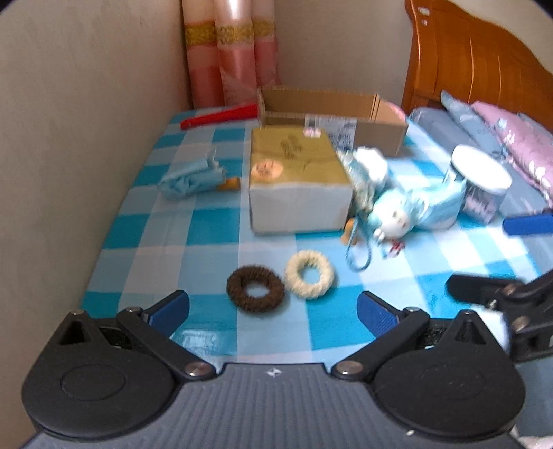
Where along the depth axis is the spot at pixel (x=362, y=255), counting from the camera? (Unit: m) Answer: I'd estimate 0.245 meters.
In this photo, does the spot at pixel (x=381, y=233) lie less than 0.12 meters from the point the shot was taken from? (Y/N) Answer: N
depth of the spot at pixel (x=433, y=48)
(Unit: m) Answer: 0.785 meters, roughly.
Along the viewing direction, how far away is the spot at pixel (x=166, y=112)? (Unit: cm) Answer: I'd estimate 47.0 centimeters.
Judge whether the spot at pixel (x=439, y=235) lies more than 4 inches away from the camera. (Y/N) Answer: Y
